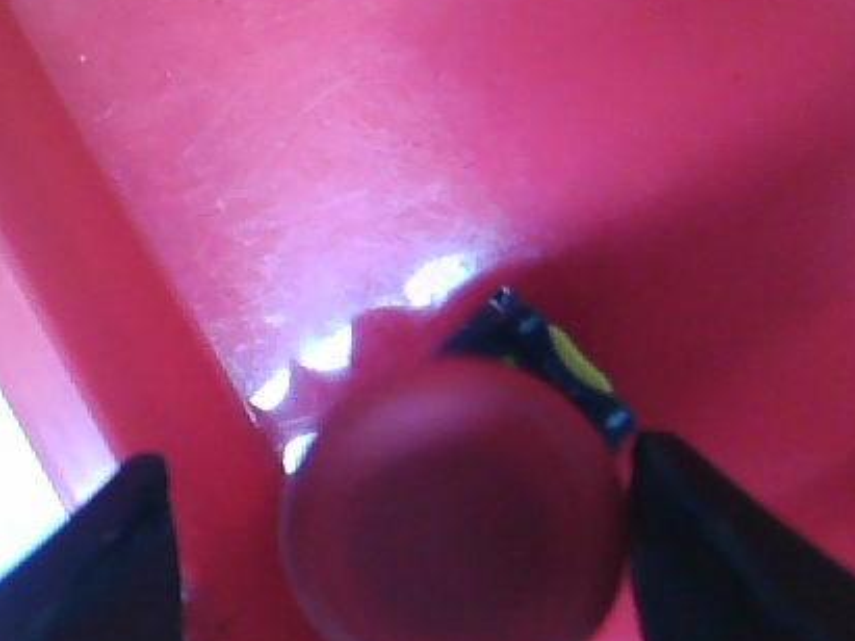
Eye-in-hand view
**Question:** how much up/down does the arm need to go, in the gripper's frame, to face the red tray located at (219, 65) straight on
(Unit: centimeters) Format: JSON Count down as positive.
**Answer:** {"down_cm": -3.5}

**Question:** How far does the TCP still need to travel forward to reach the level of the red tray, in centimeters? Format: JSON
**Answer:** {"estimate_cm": 9.2}

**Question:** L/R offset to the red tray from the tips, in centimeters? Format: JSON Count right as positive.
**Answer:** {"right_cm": -3.6}

